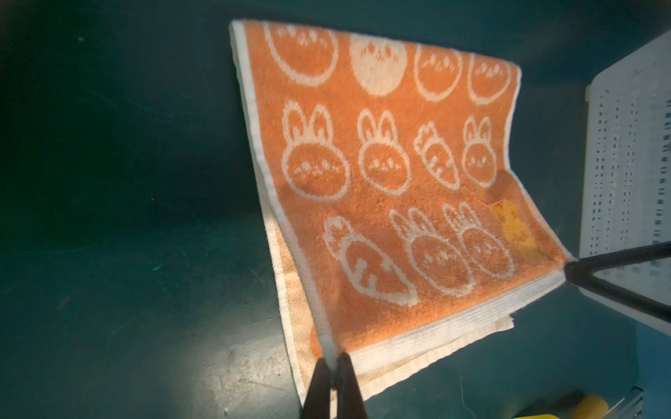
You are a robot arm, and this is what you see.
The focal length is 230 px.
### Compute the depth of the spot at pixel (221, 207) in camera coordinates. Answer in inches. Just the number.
6

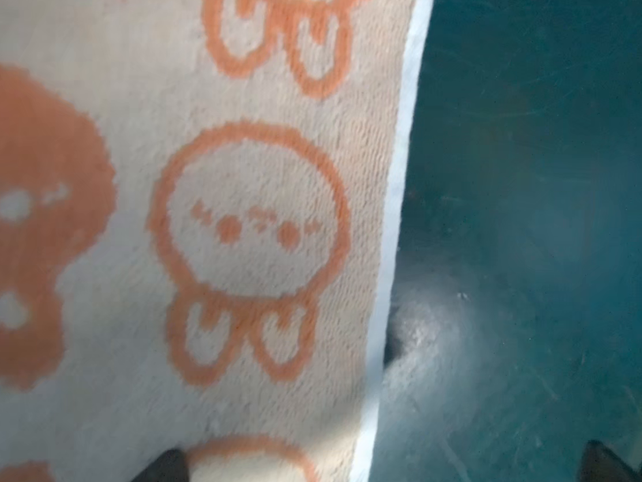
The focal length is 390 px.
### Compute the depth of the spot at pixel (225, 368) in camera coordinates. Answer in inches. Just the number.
4

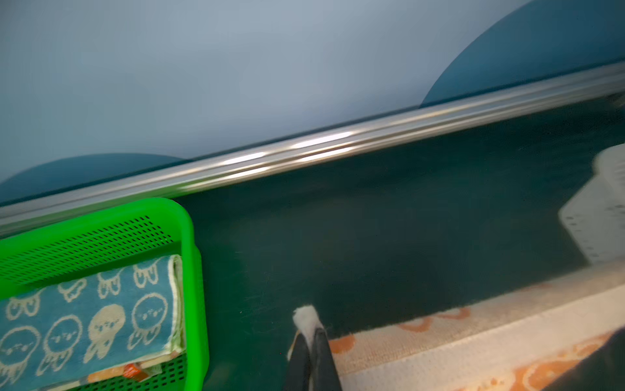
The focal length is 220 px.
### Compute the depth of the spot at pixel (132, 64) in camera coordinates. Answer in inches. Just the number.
9

